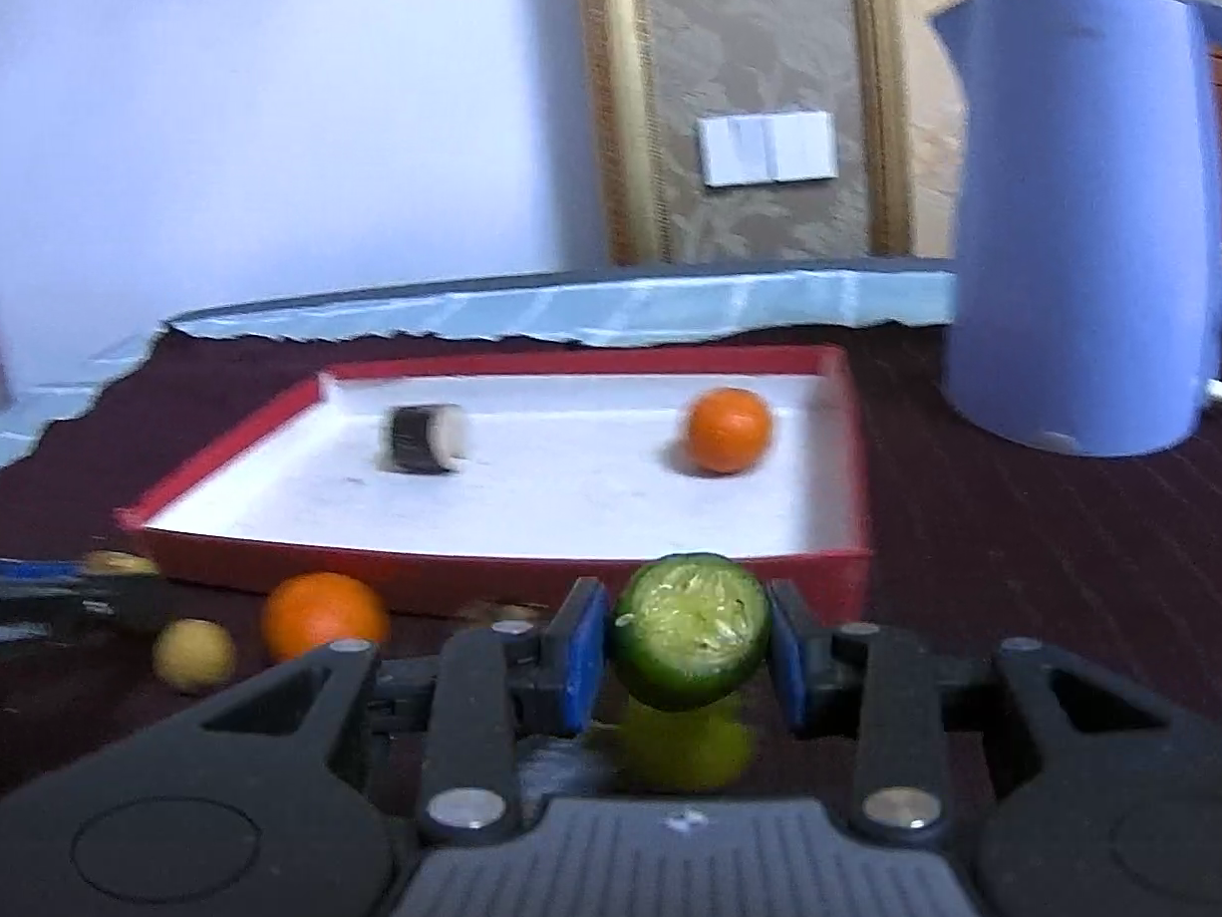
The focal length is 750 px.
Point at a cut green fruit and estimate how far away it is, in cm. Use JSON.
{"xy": [689, 638], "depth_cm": 12.5}
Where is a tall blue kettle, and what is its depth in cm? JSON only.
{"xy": [1098, 296], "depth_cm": 29.7}
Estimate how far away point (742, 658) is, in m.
0.12
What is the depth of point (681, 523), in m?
0.30
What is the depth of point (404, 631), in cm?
25.1
